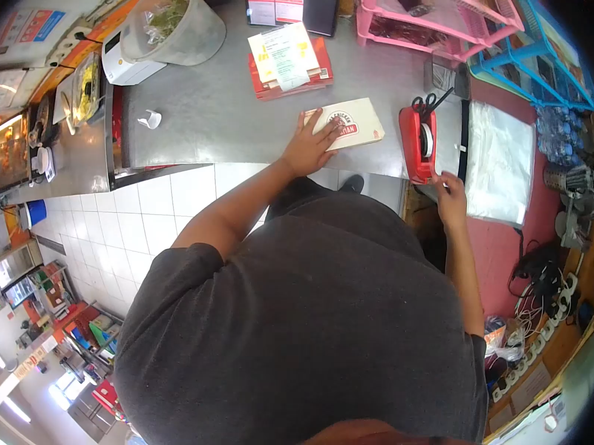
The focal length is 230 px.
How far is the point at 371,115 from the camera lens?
47.5 cm

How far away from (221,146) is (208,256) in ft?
1.541

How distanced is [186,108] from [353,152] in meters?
0.517

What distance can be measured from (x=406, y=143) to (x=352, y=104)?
172 millimetres

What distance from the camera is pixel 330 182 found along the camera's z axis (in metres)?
1.295

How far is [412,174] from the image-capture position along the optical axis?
0.532 meters

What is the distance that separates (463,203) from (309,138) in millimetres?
370

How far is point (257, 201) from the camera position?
0.424m

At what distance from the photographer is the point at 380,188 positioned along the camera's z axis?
4.264ft

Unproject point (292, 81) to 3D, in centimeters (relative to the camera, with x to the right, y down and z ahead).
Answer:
(-0.4, -25.6, 35.6)

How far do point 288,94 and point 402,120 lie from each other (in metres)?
0.302

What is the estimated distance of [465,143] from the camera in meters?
0.474

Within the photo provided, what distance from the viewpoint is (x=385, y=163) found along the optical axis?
0.561 m

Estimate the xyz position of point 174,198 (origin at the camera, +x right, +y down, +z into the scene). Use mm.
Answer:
(-908, -192, 1522)

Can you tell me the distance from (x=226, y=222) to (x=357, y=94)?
1.557ft

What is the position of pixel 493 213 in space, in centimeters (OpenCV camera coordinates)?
(58.7, -3.8, 49.0)

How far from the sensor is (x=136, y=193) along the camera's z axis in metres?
1.567

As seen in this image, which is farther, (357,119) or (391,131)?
(391,131)

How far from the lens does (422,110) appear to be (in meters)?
0.414
